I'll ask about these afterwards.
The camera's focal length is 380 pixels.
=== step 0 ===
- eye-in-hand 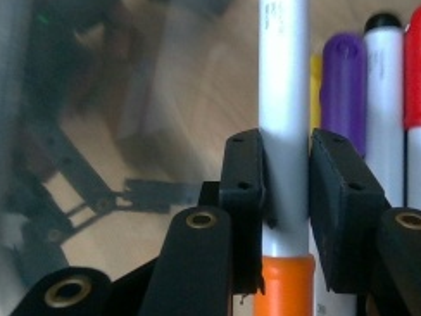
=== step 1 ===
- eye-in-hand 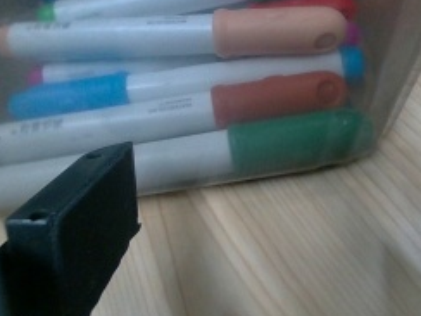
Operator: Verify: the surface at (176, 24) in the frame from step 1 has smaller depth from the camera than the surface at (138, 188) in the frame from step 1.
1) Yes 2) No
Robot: 1
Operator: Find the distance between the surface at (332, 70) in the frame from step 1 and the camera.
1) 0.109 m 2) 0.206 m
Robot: 1
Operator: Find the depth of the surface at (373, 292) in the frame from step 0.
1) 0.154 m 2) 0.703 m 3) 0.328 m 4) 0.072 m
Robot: 4
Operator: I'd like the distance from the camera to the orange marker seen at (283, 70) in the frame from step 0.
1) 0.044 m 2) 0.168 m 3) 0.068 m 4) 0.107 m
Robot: 4
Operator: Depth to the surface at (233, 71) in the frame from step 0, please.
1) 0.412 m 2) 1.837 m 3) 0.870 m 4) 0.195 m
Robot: 4
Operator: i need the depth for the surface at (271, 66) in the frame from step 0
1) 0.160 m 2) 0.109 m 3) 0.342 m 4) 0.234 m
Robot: 2
